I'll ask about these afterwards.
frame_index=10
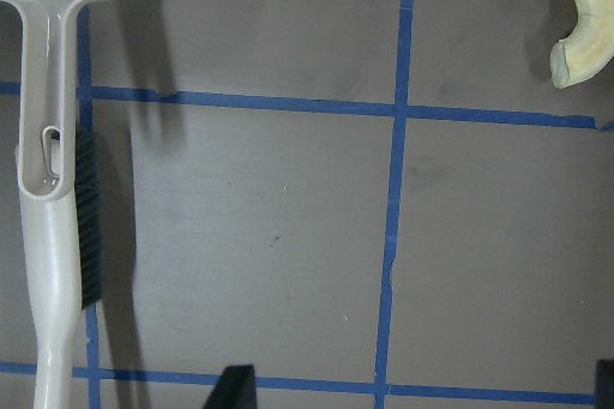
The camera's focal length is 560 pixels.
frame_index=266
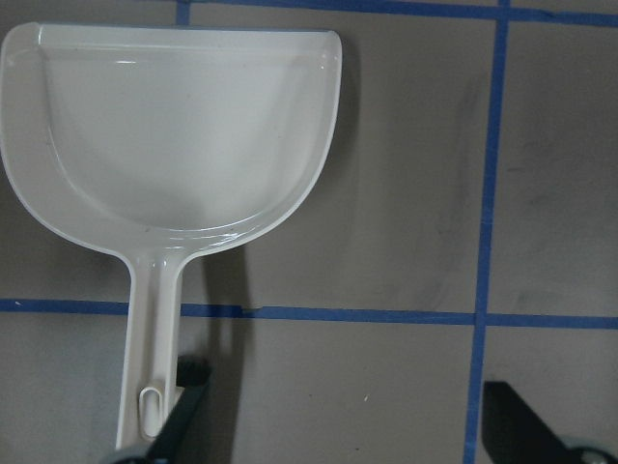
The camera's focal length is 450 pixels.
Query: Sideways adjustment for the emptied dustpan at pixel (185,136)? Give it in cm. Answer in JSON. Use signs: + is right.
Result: {"right_cm": -10.9}
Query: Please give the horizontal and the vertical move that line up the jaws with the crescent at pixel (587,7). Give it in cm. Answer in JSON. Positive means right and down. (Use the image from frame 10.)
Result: {"right_cm": 13.3, "down_cm": -15.3}
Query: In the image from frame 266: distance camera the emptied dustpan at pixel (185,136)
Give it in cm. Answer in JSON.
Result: {"result_cm": 33.9}
